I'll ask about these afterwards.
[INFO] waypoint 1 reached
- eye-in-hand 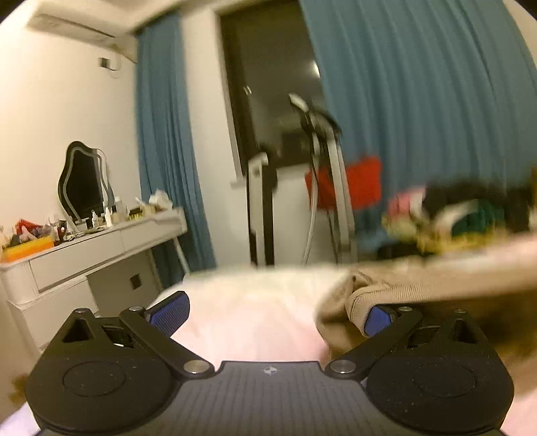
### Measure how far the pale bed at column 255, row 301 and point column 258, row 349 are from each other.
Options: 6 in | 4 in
4 in

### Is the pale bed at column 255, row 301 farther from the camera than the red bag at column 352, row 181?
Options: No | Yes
No

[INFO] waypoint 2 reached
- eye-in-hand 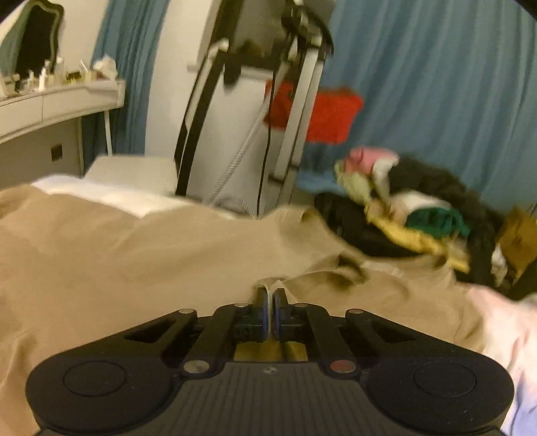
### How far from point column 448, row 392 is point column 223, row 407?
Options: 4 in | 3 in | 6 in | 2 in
2 in

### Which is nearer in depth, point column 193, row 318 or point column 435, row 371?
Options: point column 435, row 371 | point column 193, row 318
point column 435, row 371

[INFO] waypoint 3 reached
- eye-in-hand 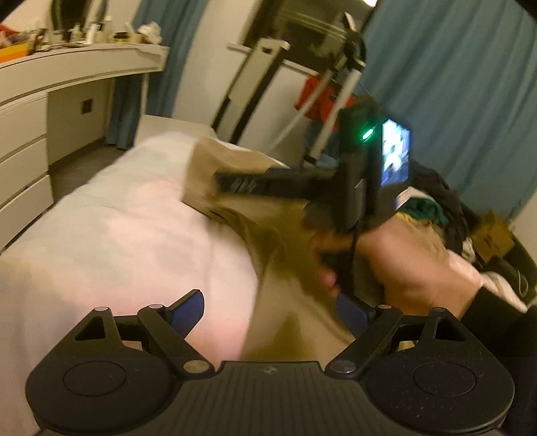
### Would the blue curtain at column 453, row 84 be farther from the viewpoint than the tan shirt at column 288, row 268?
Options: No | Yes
Yes

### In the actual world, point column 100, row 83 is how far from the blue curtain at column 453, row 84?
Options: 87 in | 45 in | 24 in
87 in

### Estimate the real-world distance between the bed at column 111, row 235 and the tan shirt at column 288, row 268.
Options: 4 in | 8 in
8 in

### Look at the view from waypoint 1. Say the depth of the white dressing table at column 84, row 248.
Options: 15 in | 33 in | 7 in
33 in

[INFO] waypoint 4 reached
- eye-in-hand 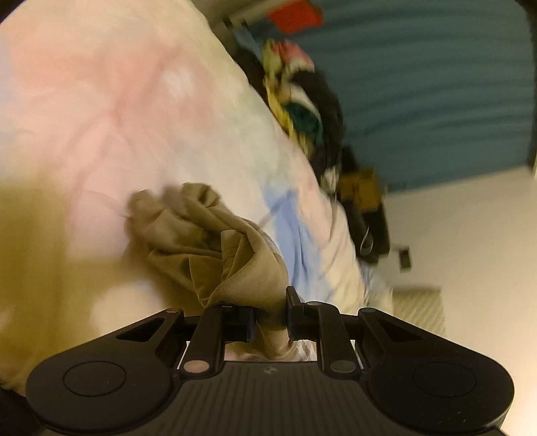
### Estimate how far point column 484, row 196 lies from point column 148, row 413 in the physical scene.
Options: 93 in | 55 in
93 in

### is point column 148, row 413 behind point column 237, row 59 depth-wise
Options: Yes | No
No

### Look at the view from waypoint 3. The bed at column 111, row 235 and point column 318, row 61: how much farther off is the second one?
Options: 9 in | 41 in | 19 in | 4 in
41 in

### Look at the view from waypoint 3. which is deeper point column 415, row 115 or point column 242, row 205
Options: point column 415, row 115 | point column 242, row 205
point column 415, row 115

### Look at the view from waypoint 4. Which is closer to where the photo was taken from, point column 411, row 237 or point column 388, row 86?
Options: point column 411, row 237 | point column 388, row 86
point column 388, row 86

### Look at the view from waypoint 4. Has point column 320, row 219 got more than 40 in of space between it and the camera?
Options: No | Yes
No

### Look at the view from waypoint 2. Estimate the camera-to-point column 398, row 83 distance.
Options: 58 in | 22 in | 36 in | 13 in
36 in

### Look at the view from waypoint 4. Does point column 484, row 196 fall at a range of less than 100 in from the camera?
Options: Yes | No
Yes

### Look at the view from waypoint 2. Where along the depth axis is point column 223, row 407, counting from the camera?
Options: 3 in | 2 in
2 in

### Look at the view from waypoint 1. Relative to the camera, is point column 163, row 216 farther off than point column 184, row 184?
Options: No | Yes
No

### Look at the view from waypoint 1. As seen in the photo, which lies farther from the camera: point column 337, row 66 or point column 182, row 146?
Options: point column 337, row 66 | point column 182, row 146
point column 182, row 146

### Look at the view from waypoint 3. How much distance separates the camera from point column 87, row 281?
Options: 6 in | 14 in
6 in

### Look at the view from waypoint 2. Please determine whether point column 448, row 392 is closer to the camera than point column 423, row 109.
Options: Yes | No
Yes

